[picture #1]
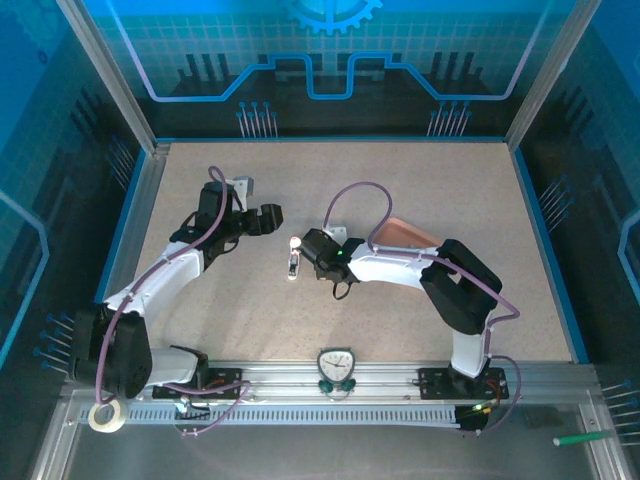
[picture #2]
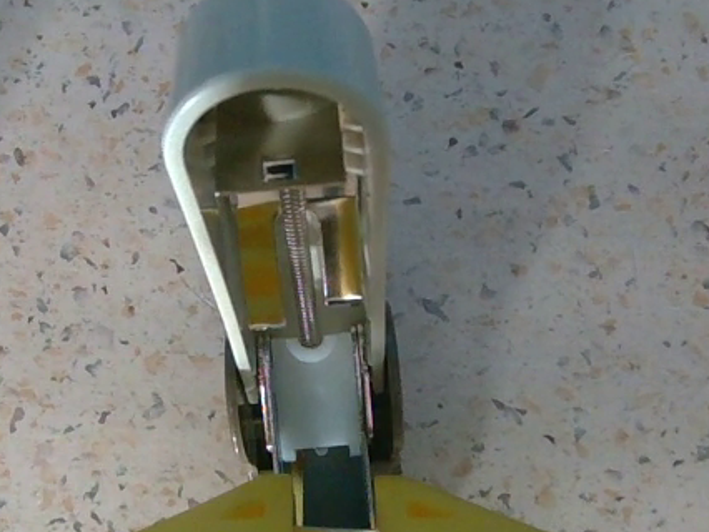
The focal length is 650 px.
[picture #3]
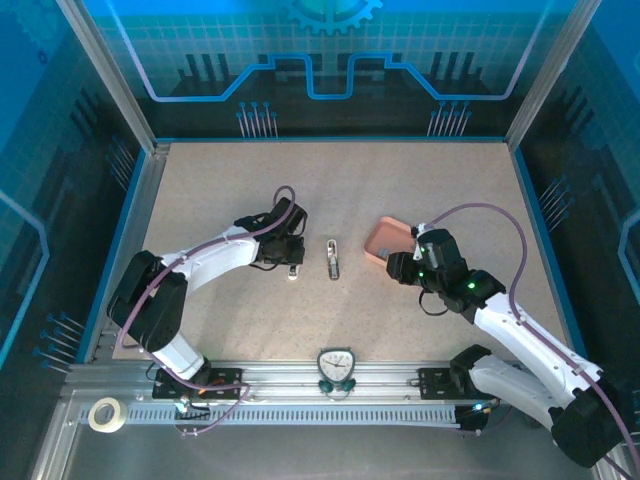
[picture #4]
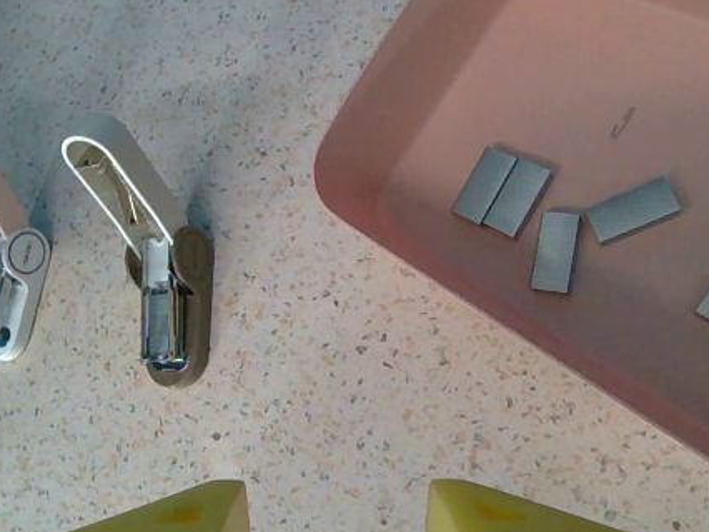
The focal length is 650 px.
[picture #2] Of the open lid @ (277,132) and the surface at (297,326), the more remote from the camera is the surface at (297,326).
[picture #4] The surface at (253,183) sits 0.281 metres from the camera.
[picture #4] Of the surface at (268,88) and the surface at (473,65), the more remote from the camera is the surface at (268,88).
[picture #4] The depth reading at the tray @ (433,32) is 0.231 metres.
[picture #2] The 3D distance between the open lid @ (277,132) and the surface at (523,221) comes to 0.070 metres.
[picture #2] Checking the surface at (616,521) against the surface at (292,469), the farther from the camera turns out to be the surface at (616,521).
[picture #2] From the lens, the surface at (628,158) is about 0.128 metres away.
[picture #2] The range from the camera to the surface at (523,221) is 0.127 metres.
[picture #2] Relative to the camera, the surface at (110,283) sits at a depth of 0.125 metres.
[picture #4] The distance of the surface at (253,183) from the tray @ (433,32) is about 0.099 metres.
